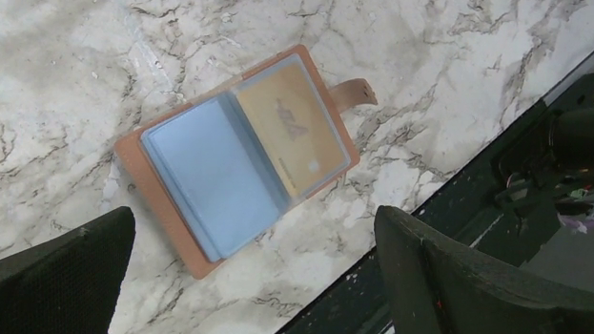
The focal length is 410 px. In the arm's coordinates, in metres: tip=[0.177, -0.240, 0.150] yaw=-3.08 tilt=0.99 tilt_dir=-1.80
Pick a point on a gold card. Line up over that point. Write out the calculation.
Gold card: at (280, 101)
Where the gripper would land: (181, 202)
Offset right in the picture ≈ 0.071 m
Offset up in the picture ≈ 0.071 m
Picture right, in the arm's axes = (cos(yaw), sin(yaw)) = (cos(-3.08), sin(-3.08)) = (-0.998, -0.062)
Picture up, in the arm's axes = (-sin(yaw), cos(yaw)) = (0.062, -0.998)
Move = offset right * picture right + offset up * picture up = 0.071 * (-0.998, -0.062) + 0.071 * (0.062, -0.998) = (-0.066, -0.075) m
New position = tip + move = (0.177, -0.240) + (-0.066, -0.075) = (0.111, -0.315) m
Length of the move = sqrt((-0.066)^2 + (-0.075)^2) = 0.100 m
Lined up already (within 0.02 m)? 0.100 >= 0.02, so no
